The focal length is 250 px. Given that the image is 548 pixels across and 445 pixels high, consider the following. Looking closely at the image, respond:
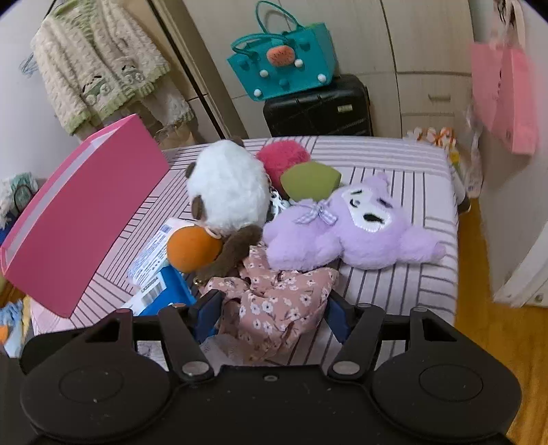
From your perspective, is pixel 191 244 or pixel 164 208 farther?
pixel 164 208

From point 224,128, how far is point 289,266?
1.277 meters

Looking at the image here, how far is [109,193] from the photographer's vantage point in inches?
11.23

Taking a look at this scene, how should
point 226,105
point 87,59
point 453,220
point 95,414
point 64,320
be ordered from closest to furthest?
point 95,414, point 453,220, point 64,320, point 87,59, point 226,105

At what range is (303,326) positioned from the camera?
0.121 meters

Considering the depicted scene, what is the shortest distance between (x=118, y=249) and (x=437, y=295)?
336mm

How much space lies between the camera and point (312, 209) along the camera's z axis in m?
0.157

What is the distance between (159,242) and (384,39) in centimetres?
96.2

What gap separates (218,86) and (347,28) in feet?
2.361

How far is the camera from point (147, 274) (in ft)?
0.660

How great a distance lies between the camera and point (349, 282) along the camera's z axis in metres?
0.162

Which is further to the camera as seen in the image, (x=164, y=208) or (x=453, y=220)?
(x=164, y=208)

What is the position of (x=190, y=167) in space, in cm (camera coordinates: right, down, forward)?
(-6.6, -5.7, 19.6)

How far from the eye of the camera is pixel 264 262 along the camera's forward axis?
156 mm

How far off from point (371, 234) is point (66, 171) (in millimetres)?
519

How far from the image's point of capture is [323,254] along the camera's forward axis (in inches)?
5.70

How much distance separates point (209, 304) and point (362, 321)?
0.069 meters

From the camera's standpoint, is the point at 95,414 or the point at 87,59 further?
the point at 87,59

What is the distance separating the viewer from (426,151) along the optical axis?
0.218m

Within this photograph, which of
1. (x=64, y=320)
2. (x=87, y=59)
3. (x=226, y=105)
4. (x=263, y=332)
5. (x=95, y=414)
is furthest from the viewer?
(x=226, y=105)

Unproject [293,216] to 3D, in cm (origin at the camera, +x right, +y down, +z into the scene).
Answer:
(1.4, -1.3, 15.8)

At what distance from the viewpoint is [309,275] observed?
139 mm

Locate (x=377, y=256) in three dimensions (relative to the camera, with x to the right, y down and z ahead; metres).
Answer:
(0.060, 0.011, 0.134)
